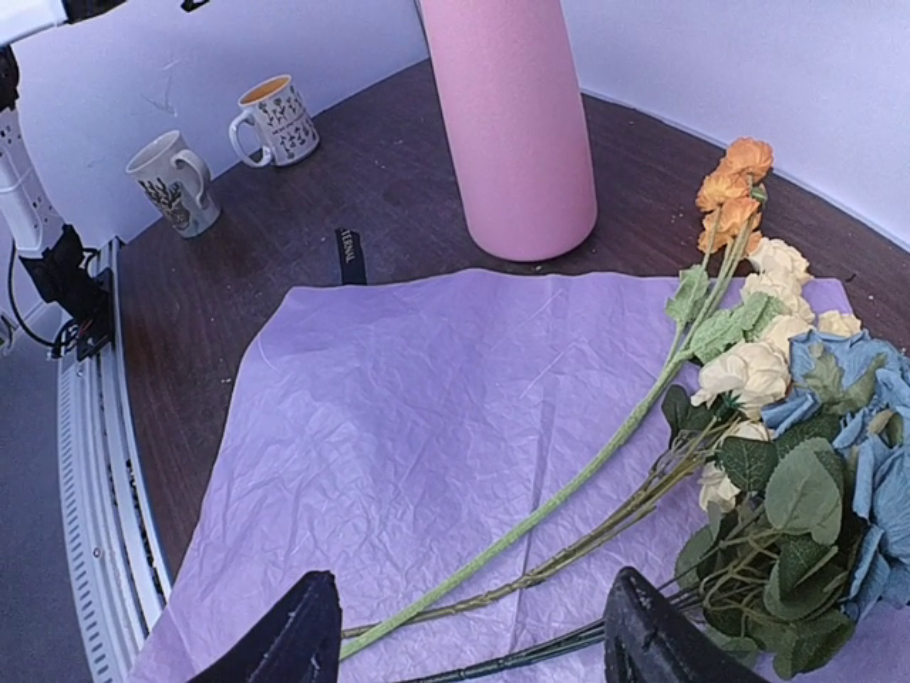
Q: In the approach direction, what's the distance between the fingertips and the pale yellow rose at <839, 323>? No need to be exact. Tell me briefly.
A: Around 19 cm forward.
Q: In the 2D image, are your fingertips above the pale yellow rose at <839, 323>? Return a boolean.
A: False.
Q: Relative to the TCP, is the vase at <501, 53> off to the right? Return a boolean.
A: true
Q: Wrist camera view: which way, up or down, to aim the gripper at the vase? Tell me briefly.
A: Should be up.
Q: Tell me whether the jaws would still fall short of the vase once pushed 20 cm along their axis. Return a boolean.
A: true
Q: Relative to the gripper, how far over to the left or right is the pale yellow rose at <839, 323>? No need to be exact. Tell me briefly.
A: Just about 26 cm right.
